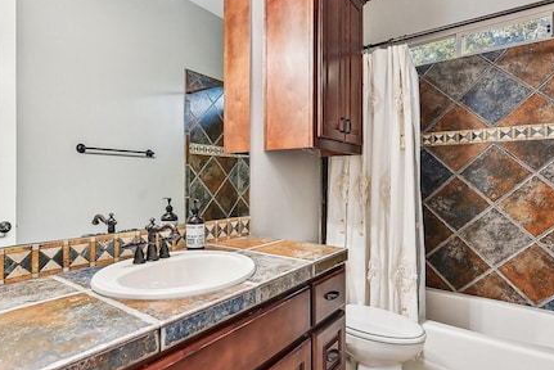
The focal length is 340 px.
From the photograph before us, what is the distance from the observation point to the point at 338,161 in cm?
225

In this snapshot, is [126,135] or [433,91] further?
[433,91]

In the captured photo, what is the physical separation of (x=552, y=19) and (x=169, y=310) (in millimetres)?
2786

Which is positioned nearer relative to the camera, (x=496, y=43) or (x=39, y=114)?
(x=39, y=114)

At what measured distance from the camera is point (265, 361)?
2.96 ft

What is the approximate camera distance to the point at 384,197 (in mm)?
2133

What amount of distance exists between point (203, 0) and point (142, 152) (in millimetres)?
739

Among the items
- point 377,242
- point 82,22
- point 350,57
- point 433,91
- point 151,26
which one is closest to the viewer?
point 82,22

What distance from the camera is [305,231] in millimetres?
2067

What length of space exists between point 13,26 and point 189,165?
696 millimetres

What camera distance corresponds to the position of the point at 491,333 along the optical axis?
2309 millimetres

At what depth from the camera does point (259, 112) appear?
167 cm

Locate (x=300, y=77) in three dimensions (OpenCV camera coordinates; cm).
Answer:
(10, -48, 153)

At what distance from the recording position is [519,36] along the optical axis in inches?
92.0

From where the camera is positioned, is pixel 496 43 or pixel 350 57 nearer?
pixel 350 57

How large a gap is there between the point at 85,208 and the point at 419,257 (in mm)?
1869

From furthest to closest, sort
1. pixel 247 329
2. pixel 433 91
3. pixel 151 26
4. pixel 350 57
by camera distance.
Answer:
pixel 433 91 > pixel 350 57 > pixel 151 26 > pixel 247 329

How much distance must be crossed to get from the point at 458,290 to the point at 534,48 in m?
1.66

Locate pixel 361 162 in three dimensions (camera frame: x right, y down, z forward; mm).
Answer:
(524, -142, 2180)

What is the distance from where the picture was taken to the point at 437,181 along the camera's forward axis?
2.58 metres

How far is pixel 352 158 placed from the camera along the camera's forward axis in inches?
86.4

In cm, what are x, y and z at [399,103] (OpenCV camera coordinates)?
(72, -49, 208)

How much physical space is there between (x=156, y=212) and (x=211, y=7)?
932 millimetres
